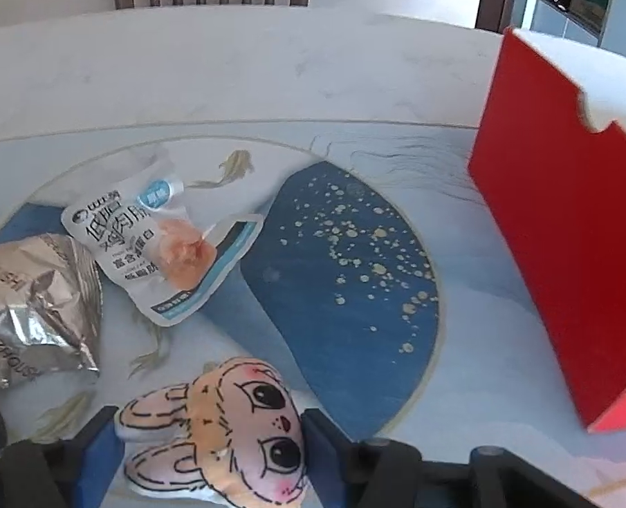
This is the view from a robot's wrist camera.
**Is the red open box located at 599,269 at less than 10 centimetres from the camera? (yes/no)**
no

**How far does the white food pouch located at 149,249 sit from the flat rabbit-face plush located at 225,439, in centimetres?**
approx. 14.7 centimetres

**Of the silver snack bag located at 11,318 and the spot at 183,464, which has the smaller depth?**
the spot at 183,464

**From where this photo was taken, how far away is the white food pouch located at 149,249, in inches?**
approx. 9.5 inches

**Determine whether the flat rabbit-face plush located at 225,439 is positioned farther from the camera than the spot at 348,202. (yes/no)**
no

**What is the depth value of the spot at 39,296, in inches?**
approx. 7.0 inches

